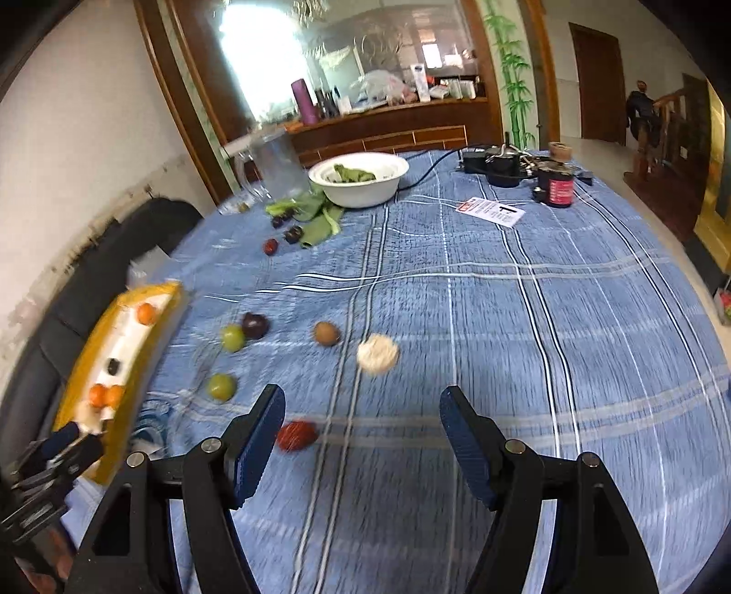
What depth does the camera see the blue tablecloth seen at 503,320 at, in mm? 206mm.
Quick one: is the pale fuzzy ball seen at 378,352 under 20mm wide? No.
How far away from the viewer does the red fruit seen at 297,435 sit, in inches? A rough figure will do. 7in.
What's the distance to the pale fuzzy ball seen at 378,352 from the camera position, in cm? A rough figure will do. 20cm.
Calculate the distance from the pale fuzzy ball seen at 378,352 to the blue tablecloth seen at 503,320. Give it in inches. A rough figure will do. 4in.
